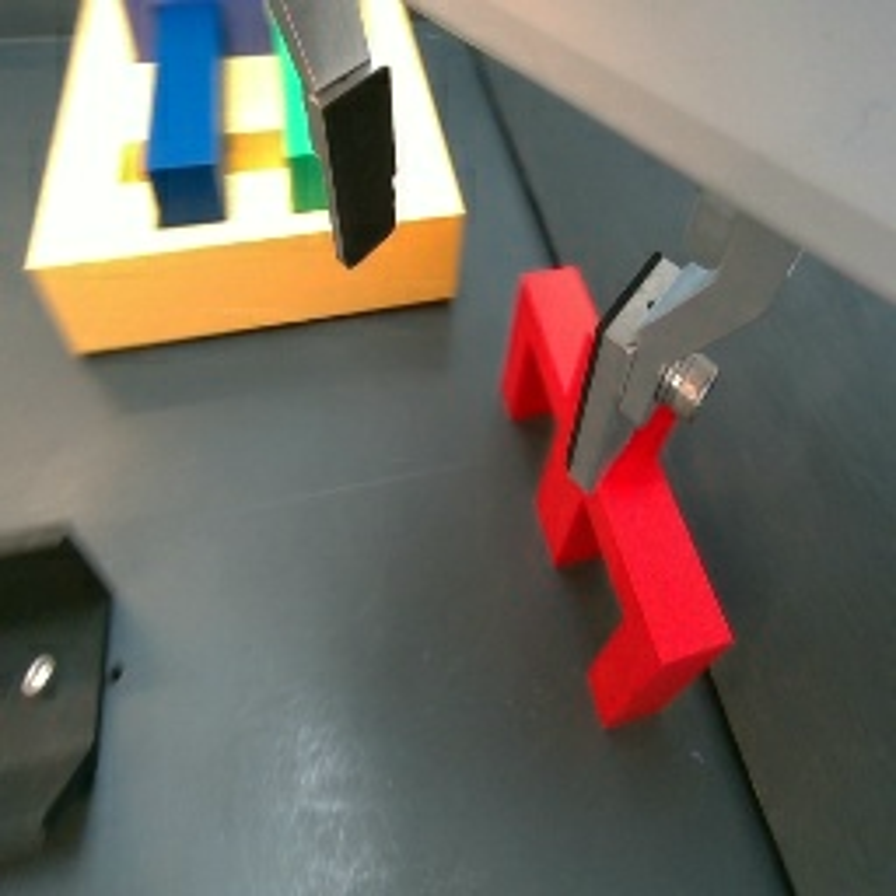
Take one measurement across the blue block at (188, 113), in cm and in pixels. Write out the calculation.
Physical span ≈ 3.5 cm
Edges: (152, 113), (218, 113)
Apparent span = 218 - 152 = 66 px
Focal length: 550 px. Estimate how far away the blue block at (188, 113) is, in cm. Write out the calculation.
Distance from the camera = focal length * physical span / apparent span = 550 * 3.5 / 66 = 29.2 cm
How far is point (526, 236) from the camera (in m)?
0.399
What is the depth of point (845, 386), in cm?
24.2
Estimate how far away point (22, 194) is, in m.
0.378
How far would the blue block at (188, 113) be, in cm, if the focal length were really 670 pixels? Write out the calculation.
Distance from the camera = focal length * physical span / apparent span = 670 * 3.5 / 66 = 35.5 cm
